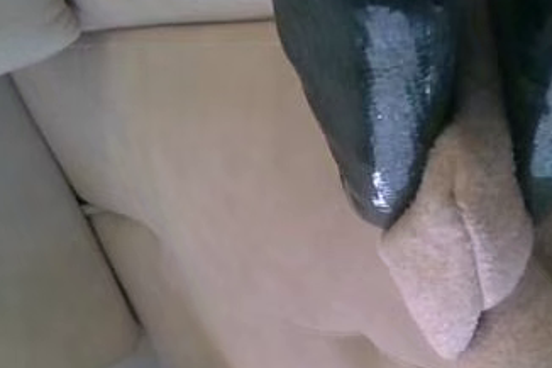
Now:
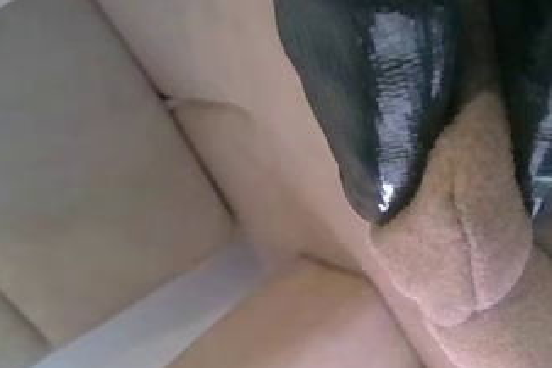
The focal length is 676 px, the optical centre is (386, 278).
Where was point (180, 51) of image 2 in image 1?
[96, 166]
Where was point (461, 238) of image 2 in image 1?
moved
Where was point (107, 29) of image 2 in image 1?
[31, 131]
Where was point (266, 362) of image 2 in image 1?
out of view
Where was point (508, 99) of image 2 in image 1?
on the gripper
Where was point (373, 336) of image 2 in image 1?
out of view
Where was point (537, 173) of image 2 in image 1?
on the gripper
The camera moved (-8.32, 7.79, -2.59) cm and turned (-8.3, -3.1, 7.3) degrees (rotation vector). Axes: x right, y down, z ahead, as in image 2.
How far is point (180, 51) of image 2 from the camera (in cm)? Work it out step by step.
Same point in image 1: (96, 166)
Lens distortion: small
Without the rotation = (96, 166) rotated by (8.3, 3.1, -7.3) degrees = (112, 103)
Parallax in x = 112 - 180 = -68 px
Pixels from centre = 112 - 386 = -274 px
Depth = (focal length * move right - pixels from centre * move ahead) / parallax = (676 * (-8.32) - (-274) * (-2.59)) / (-68) = (-5624.32 - 709.66) / (-68) = -6333.98 / (-68) = 93.1 cm
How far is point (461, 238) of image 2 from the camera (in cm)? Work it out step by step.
Same point in image 1: it moved, so can't triangulate
Depth ~ 7.2 cm
